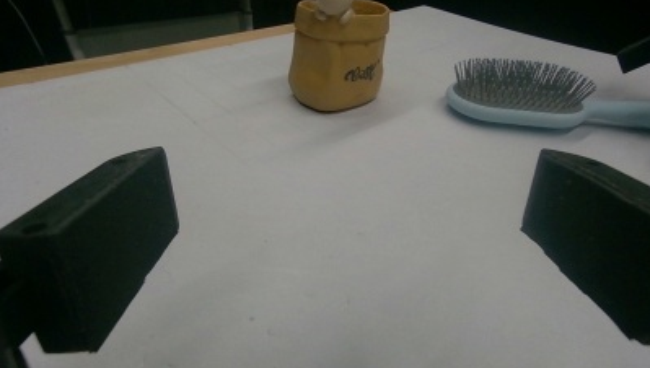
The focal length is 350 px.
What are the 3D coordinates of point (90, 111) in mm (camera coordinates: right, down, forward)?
(-189, -58, 287)

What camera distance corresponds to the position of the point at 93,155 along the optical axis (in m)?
0.239

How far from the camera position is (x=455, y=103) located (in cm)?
30.8

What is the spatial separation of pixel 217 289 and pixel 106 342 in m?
0.046

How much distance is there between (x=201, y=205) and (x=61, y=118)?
0.531 feet

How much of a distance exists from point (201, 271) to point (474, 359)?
127 mm

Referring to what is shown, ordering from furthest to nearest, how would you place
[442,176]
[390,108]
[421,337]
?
[390,108] > [442,176] > [421,337]

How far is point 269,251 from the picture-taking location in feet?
0.597

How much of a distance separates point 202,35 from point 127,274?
186.1 centimetres

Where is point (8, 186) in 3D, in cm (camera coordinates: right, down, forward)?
(-18.6, 0.1, 21.1)

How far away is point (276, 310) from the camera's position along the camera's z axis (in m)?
0.156

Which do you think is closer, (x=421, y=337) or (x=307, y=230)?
(x=421, y=337)

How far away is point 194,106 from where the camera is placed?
302 mm

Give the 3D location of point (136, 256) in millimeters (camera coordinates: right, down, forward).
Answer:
(-40, 15, 75)

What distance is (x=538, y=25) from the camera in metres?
0.999

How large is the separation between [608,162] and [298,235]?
0.818 ft

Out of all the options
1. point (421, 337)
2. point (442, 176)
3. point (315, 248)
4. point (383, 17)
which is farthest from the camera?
point (383, 17)

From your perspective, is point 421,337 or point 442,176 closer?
point 421,337

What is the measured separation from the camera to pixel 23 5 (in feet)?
4.101

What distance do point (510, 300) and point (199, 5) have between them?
1.833 meters

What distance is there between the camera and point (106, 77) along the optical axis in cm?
33.9

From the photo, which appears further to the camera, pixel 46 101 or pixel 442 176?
pixel 46 101

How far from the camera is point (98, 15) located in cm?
141.6
